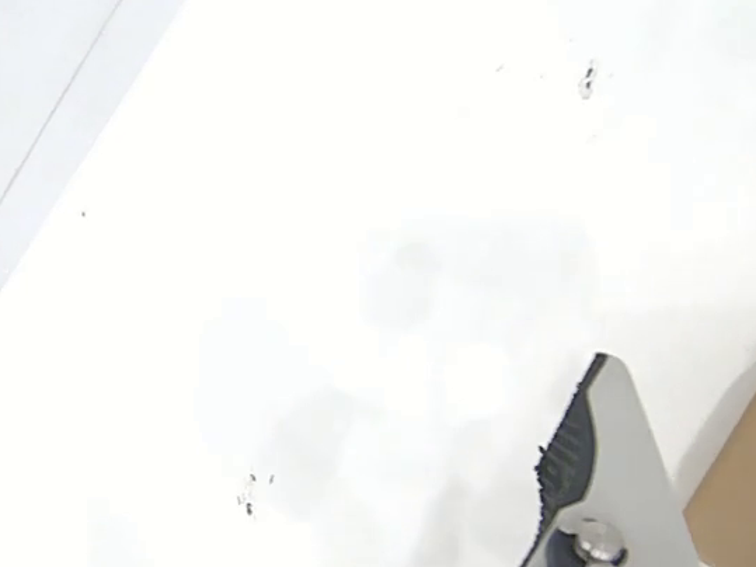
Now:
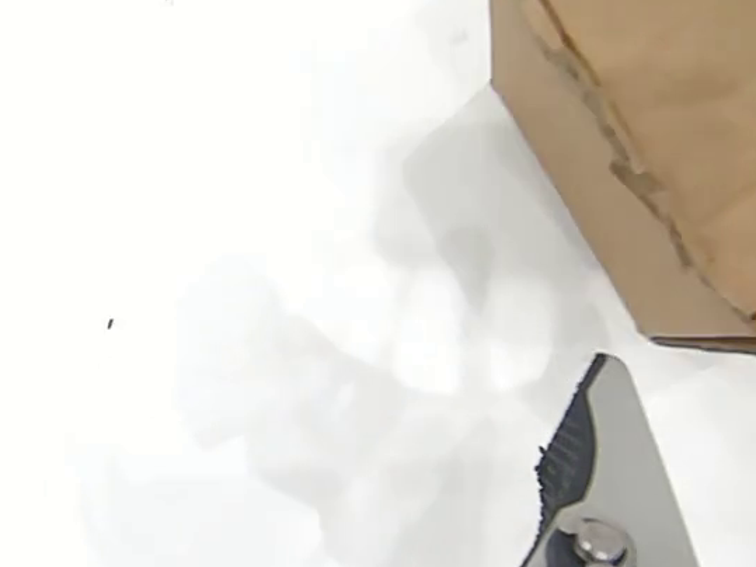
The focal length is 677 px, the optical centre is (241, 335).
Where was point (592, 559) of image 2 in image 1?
on the gripper
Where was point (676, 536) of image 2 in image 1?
on the gripper
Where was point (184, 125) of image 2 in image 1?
out of view
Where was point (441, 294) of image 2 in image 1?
out of view
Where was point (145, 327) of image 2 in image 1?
out of view
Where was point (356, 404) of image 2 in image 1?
out of view
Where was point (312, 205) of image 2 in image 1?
out of view
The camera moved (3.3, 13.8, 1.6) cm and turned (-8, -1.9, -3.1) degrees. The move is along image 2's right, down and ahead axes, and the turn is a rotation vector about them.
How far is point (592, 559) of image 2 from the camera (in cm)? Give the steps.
In image 1: it moves with the camera, so can't triangulate
Depth by eye ≈ 7.8 cm
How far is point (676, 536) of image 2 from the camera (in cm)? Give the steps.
In image 1: it moves with the camera, so can't triangulate
Depth by eye ≈ 8.6 cm
